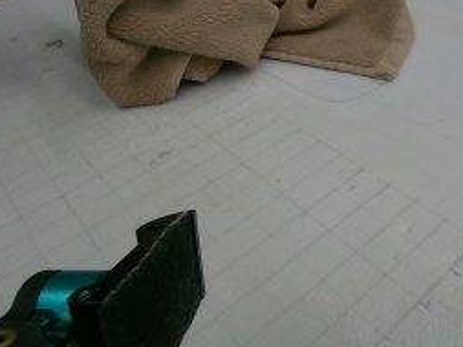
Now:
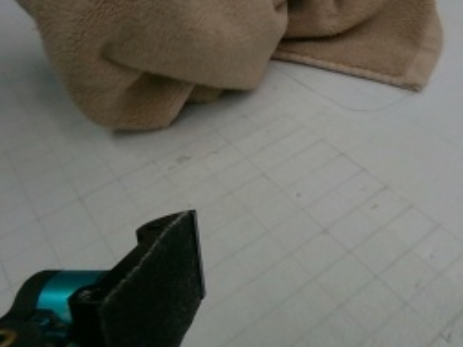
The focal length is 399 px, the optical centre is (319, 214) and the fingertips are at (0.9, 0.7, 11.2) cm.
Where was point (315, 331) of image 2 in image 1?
[298, 305]
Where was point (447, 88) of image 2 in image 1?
[418, 77]
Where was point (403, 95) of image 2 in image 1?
[376, 85]
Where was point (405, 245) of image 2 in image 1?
[383, 221]
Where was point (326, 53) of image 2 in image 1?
[301, 48]
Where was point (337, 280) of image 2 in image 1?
[318, 257]
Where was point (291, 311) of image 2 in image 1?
[274, 288]
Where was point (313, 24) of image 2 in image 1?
[288, 20]
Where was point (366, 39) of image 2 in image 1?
[340, 33]
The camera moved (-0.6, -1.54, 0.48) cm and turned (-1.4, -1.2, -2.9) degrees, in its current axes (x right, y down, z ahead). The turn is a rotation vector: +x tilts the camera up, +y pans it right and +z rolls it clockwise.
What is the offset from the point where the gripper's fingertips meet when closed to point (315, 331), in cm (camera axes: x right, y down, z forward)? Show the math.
Same point in image 1: (298, 305)
Lens distortion: small
Corrected for the turn = (298, 305) rotated by (1.4, 1.2, 2.9) degrees = (302, 294)
Shift in y = 294 - 331 = -37 px
Pixels from centre = 294 - 214 = 80 px
Depth = (focal length * move down - pixels from centre * move ahead) / shift = (399 * (-1.54) - 80 * 0.48) / (-37) = (-614.46 - 38.4) / (-37) = -652.86 / (-37) = 17.6 cm
Right of the camera = (x - centre x) * depth / focal length = (315 - 319) * 17.6 / 399 = -0.2 cm
Down from the camera = (y - centre y) * depth / focal length = (331 - 214) * 17.6 / 399 = 5.2 cm
From the fingertips = (right, down, depth) - fingertips = (-0.2, 5.2, 17.6) - (0.9, 0.7, 11.2) = (-1.1, 4.5, 6.4) cm
Is that point where the fingertips would close? no
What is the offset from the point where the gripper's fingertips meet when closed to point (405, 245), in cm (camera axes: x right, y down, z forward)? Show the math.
Same point in image 1: (383, 221)
Lens distortion: small
Corrected for the turn = (383, 221) rotated by (1.4, 1.2, 2.9) degrees = (391, 215)
Shift in y = 215 - 245 = -30 px
Pixels from centre = 215 - 214 = 1 px
Depth = (focal length * move down - pixels from centre * move ahead) / shift = (399 * (-1.54) - 1 * 0.48) / (-30) = (-614.46 - 0.48) / (-30) = -614.94 / (-30) = 20.5 cm
Right of the camera = (x - centre x) * depth / focal length = (405 - 319) * 20.5 / 399 = 4.4 cm
Down from the camera = (y - centre y) * depth / focal length = (245 - 214) * 20.5 / 399 = 1.6 cm
From the fingertips = (right, down, depth) - fingertips = (4.4, 1.6, 20.5) - (0.9, 0.7, 11.2) = (3.5, 0.9, 9.3) cm
Is that point where the fingertips would close? no
